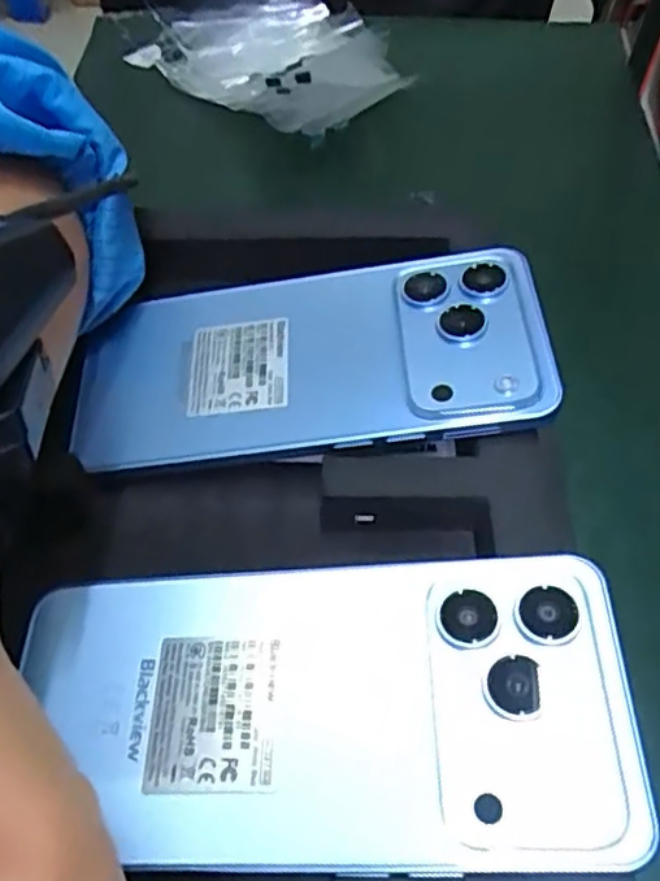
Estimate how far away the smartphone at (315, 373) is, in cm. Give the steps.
Edge pixels: (77, 400), (548, 332)
True size across the line of sight ≈ 16.6 cm
Size in the image = √((548 - 77)² + (400 - 332)²) = 476 px
Focal length ≈ 760 px
Depth = focal length · true size / size in the image = 760 · 16.6 / 476 = 26.5 cm
